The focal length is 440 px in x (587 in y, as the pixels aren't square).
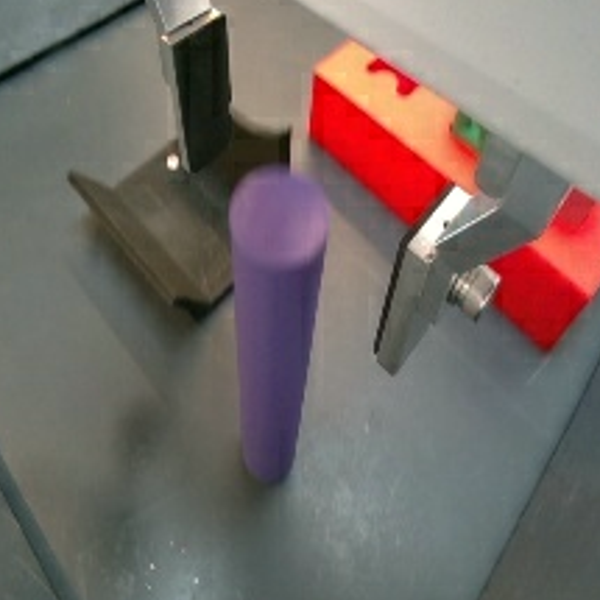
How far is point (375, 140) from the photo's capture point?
337 millimetres

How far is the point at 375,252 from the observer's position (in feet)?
1.101

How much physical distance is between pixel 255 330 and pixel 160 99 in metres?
0.307

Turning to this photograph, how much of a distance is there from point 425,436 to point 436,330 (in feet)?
0.203

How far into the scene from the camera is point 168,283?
0.887ft

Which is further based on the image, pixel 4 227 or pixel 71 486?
pixel 4 227

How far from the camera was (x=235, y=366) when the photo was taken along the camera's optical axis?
11.18 inches

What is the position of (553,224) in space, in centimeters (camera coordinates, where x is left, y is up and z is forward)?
(-16.3, 3.6, 29.1)

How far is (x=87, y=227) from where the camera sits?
32.7cm

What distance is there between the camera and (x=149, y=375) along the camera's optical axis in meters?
0.276

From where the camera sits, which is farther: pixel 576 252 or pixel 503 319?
pixel 503 319

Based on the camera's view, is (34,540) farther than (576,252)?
No

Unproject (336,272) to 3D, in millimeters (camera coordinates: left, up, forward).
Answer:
(-26, 15, 325)

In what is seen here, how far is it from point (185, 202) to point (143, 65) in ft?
0.518

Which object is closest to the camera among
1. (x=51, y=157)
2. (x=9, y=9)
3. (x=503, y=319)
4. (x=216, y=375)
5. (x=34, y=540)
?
(x=34, y=540)

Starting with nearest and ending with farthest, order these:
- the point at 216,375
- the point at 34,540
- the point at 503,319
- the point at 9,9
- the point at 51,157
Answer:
the point at 34,540
the point at 216,375
the point at 503,319
the point at 51,157
the point at 9,9

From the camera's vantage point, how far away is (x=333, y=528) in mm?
243

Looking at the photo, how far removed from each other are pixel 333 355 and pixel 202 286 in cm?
9.8

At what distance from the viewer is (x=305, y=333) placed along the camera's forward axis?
162mm

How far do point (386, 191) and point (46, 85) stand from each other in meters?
0.325

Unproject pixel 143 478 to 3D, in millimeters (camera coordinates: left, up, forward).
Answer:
(91, -79, 246)

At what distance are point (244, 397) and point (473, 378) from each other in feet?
0.553

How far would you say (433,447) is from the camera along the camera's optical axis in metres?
0.270
